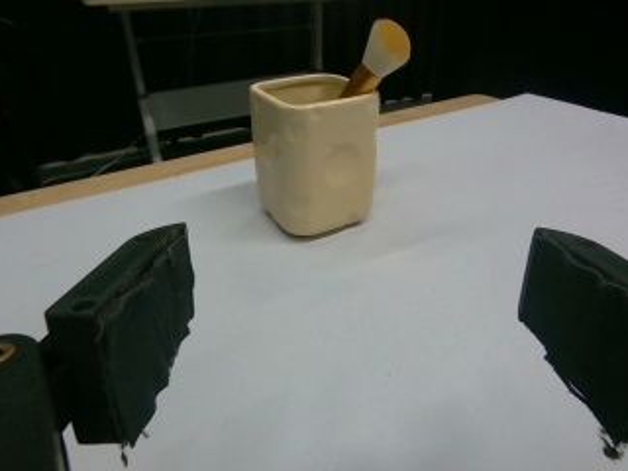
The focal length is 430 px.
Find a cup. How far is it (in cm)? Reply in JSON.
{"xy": [313, 130], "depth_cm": 29.7}
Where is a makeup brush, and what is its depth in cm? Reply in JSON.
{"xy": [389, 44], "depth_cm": 29.0}
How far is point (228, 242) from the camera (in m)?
0.350
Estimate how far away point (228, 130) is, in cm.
228.5
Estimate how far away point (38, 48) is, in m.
1.738
